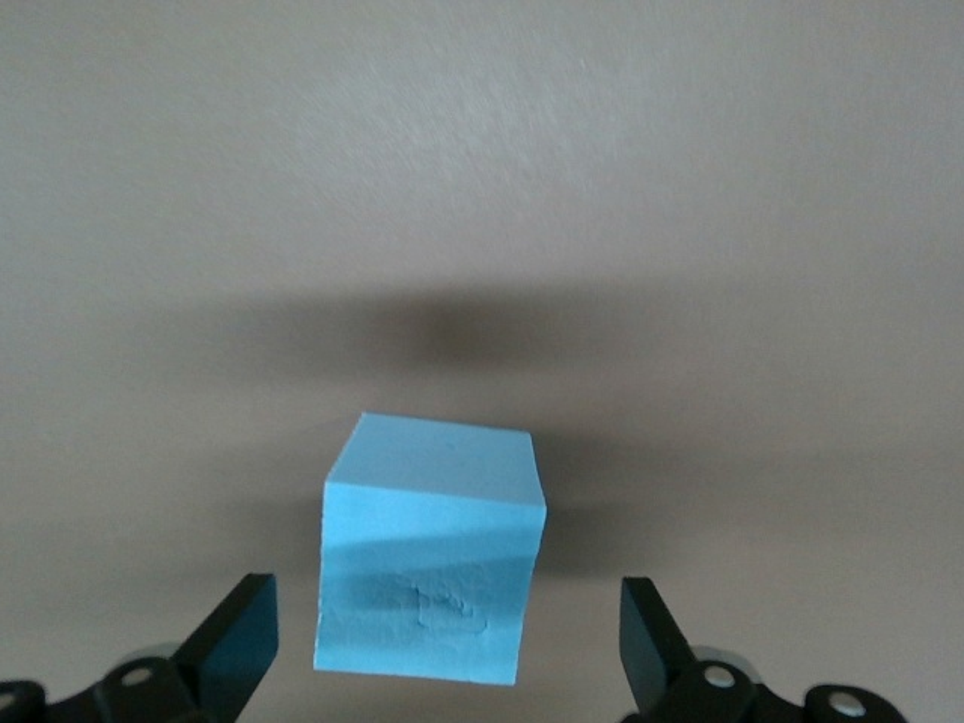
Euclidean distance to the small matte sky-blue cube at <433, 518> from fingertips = 0.030 meters
